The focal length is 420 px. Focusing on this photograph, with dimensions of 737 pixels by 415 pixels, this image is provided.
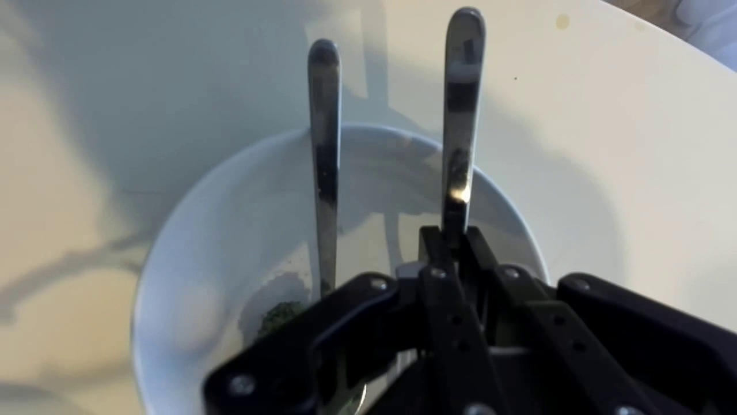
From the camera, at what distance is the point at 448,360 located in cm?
8.3

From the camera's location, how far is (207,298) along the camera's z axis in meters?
0.208

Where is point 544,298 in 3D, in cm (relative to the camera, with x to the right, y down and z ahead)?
(4.6, 2.4, 11.2)

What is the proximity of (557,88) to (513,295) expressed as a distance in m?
0.173

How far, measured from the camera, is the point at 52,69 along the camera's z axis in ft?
0.723

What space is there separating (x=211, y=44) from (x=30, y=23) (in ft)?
0.298

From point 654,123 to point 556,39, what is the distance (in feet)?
0.254

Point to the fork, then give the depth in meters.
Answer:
(461, 121), 0.157 meters

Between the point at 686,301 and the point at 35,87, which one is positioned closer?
the point at 35,87

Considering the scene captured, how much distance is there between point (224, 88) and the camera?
228 mm

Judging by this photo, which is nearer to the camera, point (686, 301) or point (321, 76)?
point (321, 76)

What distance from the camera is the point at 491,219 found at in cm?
18.3

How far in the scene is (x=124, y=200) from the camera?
0.737ft

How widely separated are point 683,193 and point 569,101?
3.52 inches

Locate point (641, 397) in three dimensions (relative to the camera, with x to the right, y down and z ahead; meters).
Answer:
(0.047, 0.033, 0.073)

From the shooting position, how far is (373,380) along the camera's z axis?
123 millimetres

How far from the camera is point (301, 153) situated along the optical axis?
0.635 ft

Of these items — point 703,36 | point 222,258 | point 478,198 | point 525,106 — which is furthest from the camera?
point 703,36
